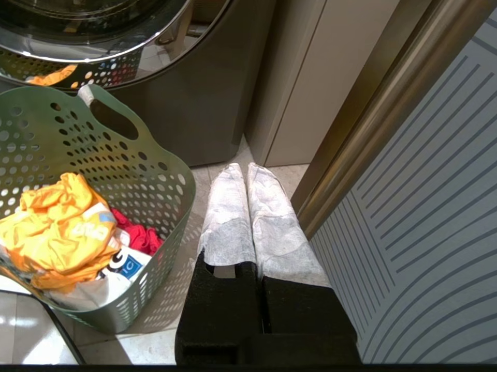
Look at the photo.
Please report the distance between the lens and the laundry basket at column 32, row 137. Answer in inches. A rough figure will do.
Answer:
25 in
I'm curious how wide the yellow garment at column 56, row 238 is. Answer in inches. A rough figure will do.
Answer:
8 in
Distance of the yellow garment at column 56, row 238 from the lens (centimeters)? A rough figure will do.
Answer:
63 cm
